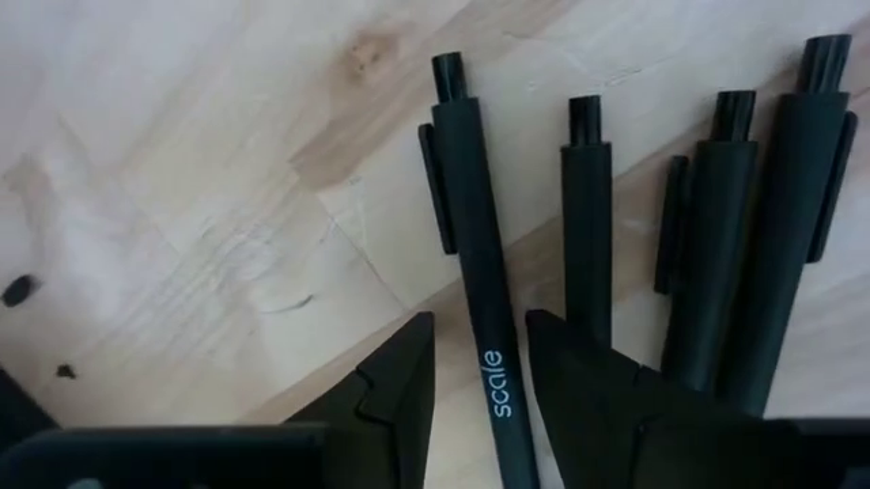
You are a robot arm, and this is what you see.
Query: Homework: in the wrist camera image, how far above or below the gripper axis is the black pen at x=451, y=137?
A) 46 mm down
B) 46 mm up
Result: B) 46 mm up
